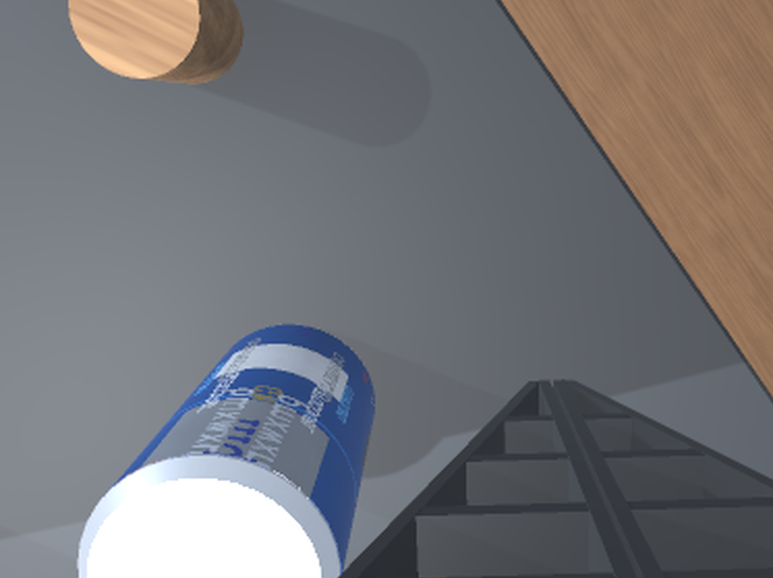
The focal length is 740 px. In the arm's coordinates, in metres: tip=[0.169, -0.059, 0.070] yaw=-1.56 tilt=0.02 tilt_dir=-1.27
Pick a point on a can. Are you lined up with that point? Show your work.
Can: at (233, 508)
Where the gripper would land: (488, 251)
Offset right in the picture ≈ -0.070 m
Offset up in the picture ≈ -0.038 m
Picture right, in the arm's axes = (cos(yaw), sin(yaw)) = (cos(-1.56), sin(-1.56)) = (0.011, -1.000)
Picture up, in the arm's axes = (-sin(yaw), cos(yaw)) = (1.000, 0.011)
Move = offset right * picture right + offset up * picture up = -0.070 * (0.011, -1.000) + (-0.038) * (1.000, 0.011) = (-0.039, 0.070) m
New position = tip + move = (0.169, -0.059) + (-0.039, 0.070) = (0.130, 0.011) m
Length of the move = sqrt((-0.039)^2 + 0.070^2) = 0.080 m
Lined up (within 0.02 m)? 0.080 >= 0.02, so no
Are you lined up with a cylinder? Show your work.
Cylinder: at (154, 15)
Where the gripper would land: (488, 251)
Offset right in the picture ≈ -0.101 m
Offset up in the picture ≈ 0.084 m
Picture right, in the arm's axes = (cos(yaw), sin(yaw)) = (cos(-1.56), sin(-1.56)) = (0.011, -1.000)
Picture up, in the arm's axes = (-sin(yaw), cos(yaw)) = (1.000, 0.011)
Move = offset right * picture right + offset up * picture up = -0.101 * (0.011, -1.000) + 0.084 * (1.000, 0.011) = (0.083, 0.102) m
New position = tip + move = (0.169, -0.059) + (0.083, 0.102) = (0.252, 0.043) m
Length of the move = sqrt(0.083^2 + 0.102^2) = 0.132 m
Lined up (within 0.02 m)? 0.132 >= 0.02, so no
